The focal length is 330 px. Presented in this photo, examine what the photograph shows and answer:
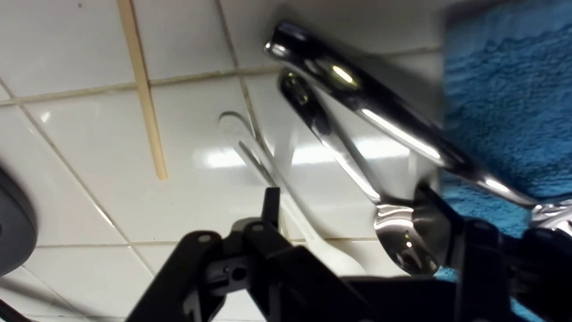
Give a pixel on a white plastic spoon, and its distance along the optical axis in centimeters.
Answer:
(309, 230), 19.2 centimeters

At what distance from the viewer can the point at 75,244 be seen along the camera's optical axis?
0.760 feet

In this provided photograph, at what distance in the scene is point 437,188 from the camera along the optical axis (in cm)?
15.8

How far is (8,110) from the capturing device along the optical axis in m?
0.157

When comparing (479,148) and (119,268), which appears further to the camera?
(119,268)

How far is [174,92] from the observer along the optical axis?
5.50 inches

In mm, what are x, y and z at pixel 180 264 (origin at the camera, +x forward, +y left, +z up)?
(99, 33, -31)

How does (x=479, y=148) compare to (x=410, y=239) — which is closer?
(x=479, y=148)

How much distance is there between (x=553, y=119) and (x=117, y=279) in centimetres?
29.4

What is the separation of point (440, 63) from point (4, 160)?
0.224 metres

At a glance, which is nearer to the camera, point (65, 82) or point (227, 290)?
point (227, 290)

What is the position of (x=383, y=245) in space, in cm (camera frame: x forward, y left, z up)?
(18.3, -5.3, -4.6)

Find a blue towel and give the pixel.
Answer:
(509,94)

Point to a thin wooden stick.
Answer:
(141, 94)

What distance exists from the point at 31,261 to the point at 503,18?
1.092ft

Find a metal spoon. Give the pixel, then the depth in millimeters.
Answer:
(397, 235), 174 millimeters

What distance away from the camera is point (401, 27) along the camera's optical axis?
112 mm

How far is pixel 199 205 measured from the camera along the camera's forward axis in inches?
7.38

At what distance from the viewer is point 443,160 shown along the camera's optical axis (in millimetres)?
137

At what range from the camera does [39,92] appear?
0.148 m

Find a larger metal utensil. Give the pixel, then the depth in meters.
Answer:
(393, 112), 0.127 meters

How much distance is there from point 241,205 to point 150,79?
8.1 centimetres
